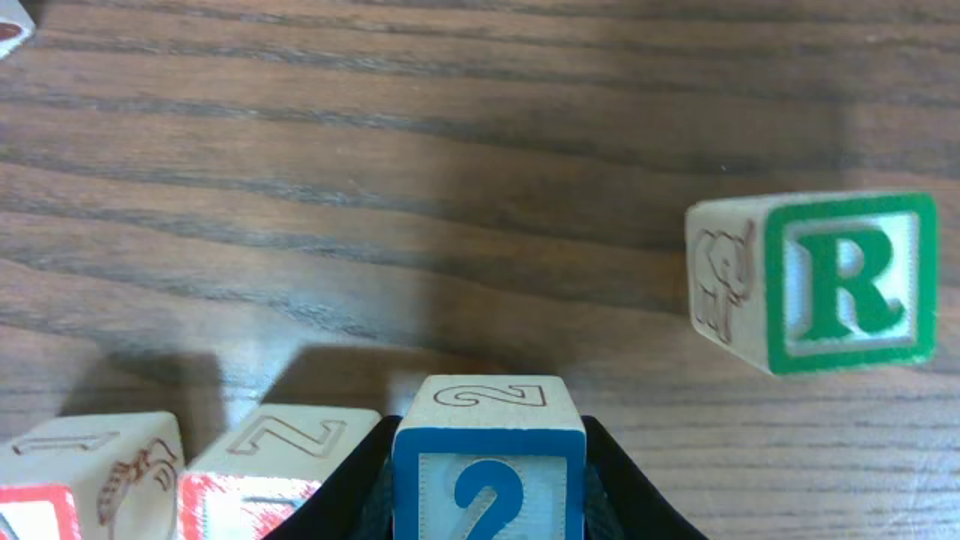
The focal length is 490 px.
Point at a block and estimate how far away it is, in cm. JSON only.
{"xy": [491, 435], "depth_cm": 7.5}
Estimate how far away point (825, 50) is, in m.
0.105
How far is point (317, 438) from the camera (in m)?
0.098
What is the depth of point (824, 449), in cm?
11.8
